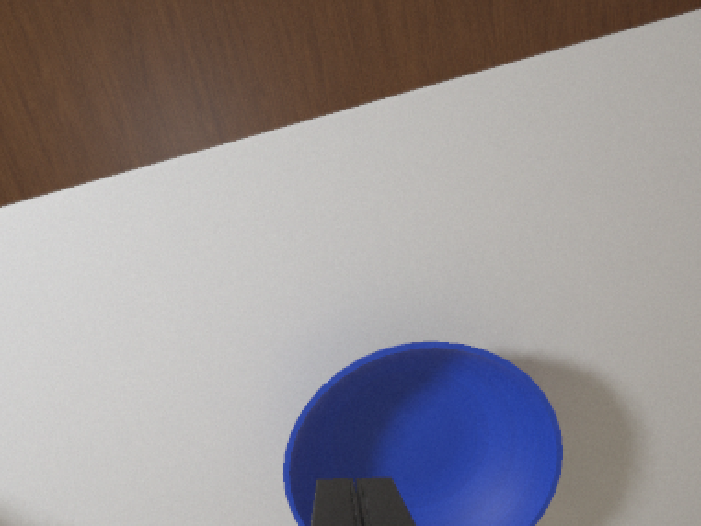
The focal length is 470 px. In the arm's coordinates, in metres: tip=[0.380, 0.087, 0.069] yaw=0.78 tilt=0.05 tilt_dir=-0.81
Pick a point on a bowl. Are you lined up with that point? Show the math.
Bowl: at (435, 442)
Where the gripper would land: (326, 326)
Error right in the picture ≈ 0.059 m
Error up in the picture ≈ -0.067 m
Picture right, in the arm's axes = (cos(yaw), sin(yaw)) = (cos(0.78), sin(0.78)) = (0.711, 0.703)
Picture up, in the arm's axes = (-sin(yaw), cos(yaw)) = (-0.703, 0.711)
Move = error right × picture right + error up × picture up = 0.059 × (0.711, 0.703) + (-0.067) × (-0.703, 0.711) = (0.089, -0.006) m
Goal = tip + move = (0.380, 0.087) + (0.089, -0.006) = (0.469, 0.081) m
Length of the move = √(0.089² + (-0.006)²) = 0.089 m
Lined up (within 0.02 m)? 0.089 ≥ 0.02, so no
